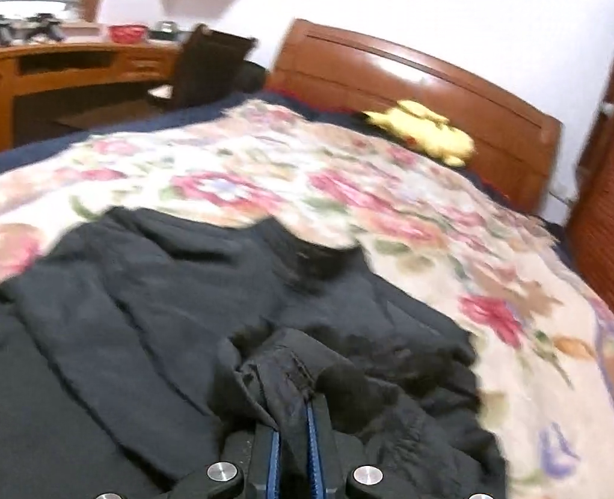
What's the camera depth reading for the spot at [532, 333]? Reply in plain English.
In camera coordinates, the spot at [532, 333] has a depth of 54.2 centimetres.
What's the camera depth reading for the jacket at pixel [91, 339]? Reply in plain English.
In camera coordinates, the jacket at pixel [91, 339] has a depth of 26.1 centimetres.
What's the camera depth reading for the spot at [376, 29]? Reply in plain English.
In camera coordinates, the spot at [376, 29] has a depth of 164.8 centimetres.
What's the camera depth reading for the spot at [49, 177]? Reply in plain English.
In camera coordinates, the spot at [49, 177] has a depth of 55.1 centimetres.
